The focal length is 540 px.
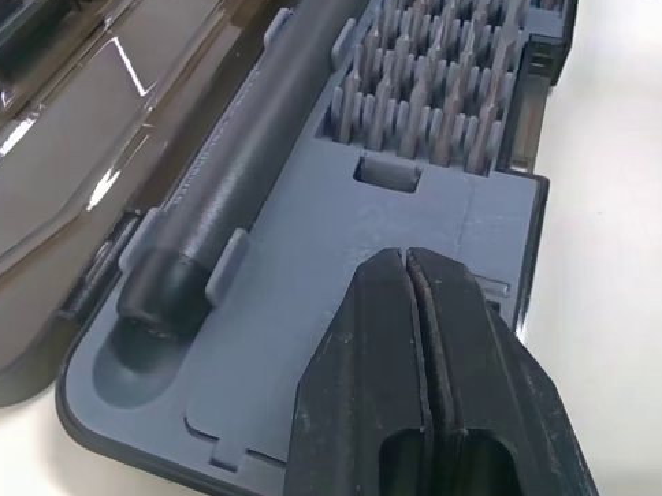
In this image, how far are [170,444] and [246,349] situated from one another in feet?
0.067

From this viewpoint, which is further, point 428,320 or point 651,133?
point 651,133

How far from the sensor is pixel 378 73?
0.453ft

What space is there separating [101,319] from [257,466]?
4.3 cm

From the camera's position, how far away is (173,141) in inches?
5.66

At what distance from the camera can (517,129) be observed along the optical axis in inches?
5.17

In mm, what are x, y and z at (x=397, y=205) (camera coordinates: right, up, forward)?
(14, 9, 117)

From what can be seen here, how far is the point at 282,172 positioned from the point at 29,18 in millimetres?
107

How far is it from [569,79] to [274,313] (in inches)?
4.32

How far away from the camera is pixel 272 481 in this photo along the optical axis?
0.089 m

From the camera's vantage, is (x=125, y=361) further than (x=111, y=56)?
No

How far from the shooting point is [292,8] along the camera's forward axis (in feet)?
0.505

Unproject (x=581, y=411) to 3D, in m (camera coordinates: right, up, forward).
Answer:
(0.050, -0.033, 0.106)

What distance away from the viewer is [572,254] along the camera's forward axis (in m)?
0.122

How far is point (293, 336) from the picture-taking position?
0.336ft

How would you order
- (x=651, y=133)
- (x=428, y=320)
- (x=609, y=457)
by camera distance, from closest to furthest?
(x=428, y=320), (x=609, y=457), (x=651, y=133)

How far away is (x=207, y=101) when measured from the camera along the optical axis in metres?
0.149

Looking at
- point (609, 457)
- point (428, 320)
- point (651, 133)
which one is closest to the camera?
point (428, 320)

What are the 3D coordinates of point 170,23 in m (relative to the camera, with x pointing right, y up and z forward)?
(-0.052, 0.073, 0.173)

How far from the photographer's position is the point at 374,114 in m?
0.129

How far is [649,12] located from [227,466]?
0.177m

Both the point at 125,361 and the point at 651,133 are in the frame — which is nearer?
the point at 125,361

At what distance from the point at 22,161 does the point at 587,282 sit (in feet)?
0.480
